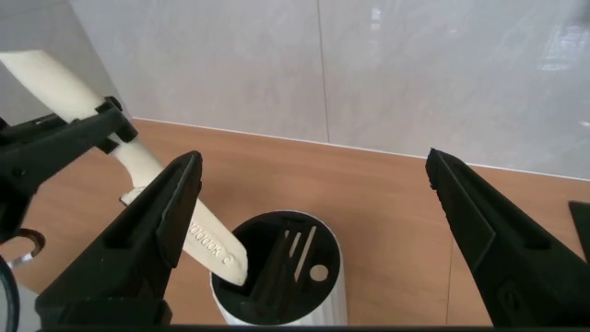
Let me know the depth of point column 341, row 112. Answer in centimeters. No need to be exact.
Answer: Somewhere near 74 cm.
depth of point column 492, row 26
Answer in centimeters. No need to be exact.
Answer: Point column 492, row 26 sits about 50 cm away.
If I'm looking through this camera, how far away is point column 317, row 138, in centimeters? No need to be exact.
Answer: It's 82 cm away.
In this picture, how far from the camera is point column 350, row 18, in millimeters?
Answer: Close to 589 mm.
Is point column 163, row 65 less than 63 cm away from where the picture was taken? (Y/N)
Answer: N
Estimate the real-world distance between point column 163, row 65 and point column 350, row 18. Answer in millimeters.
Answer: roughly 590 mm
